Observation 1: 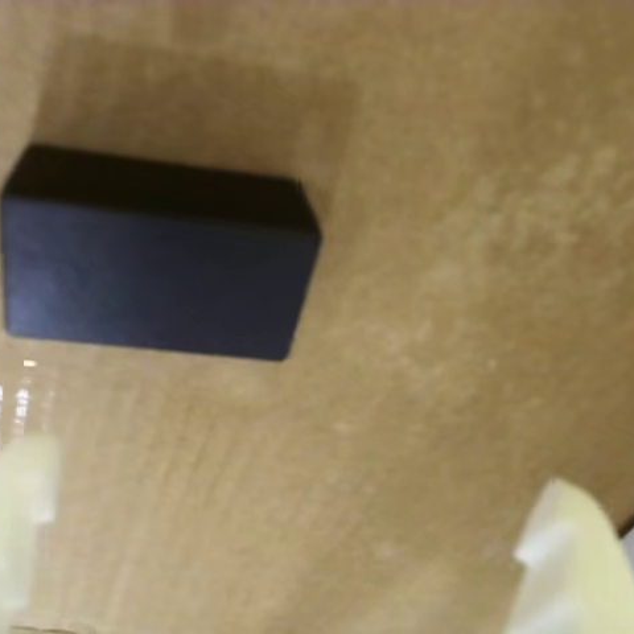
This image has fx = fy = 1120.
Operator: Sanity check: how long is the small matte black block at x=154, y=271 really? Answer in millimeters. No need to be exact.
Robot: 34 millimeters.
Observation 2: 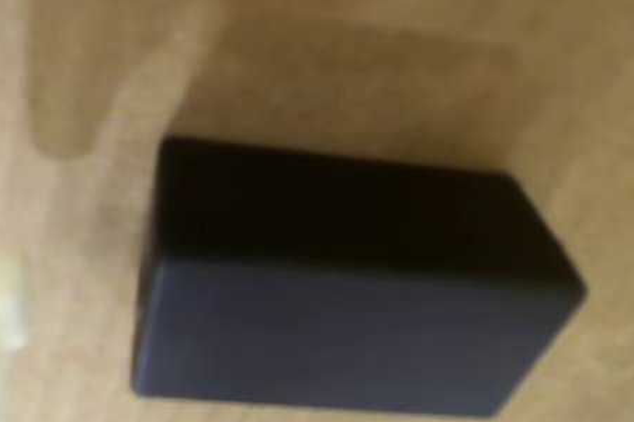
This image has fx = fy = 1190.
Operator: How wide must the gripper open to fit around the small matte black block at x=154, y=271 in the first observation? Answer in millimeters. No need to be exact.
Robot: Maybe 22 millimeters.
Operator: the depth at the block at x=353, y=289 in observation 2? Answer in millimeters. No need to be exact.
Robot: The depth is 95 millimeters.
